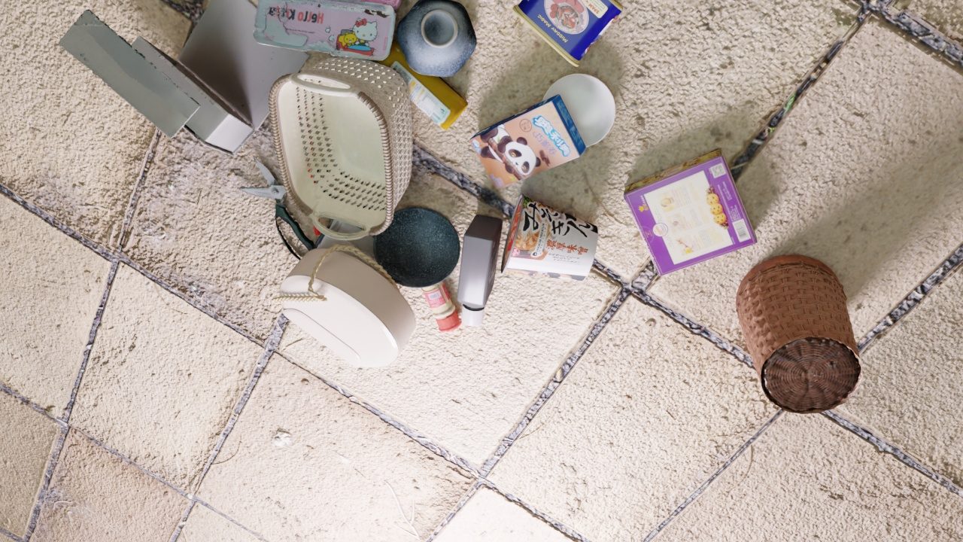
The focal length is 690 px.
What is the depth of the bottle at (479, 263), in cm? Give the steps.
Edge pixels: (484, 215), (470, 325)
Actual size ≈ 17.6 cm
Size in the image = √((484 − 470)² + (325 − 215)²) = 111 px
Depth = focal length × actual size ÷ size in the image = 690 × 17.6 ÷ 111 = 109.4 cm
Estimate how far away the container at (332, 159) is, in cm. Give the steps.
Edge pixels: (343, 57), (344, 241)
Actual size ≈ 26.2 cm
Size in the image = √((344 − 343)² + (241 − 57)²) = 184 px
Depth = focal length × actual size ÷ size in the image = 690 × 26.2 ÷ 184 = 98.2 cm
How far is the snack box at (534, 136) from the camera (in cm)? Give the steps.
Edge pixels: (483, 166), (574, 122)
Actual size ≈ 14.5 cm
Size in the image = √((574 − 483)² + (166 − 122)²) = 101 px
Depth = focal length × actual size ÷ size in the image = 690 × 14.5 ÷ 101 = 99.1 cm
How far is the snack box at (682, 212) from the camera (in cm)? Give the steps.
Edge pixels: (640, 233), (739, 193)
Actual size ≈ 15.4 cm
Size in the image = √((739 − 640)² + (233 − 193)²) = 107 px
Depth = focal length × actual size ÷ size in the image = 690 × 15.4 ÷ 107 = 99.3 cm
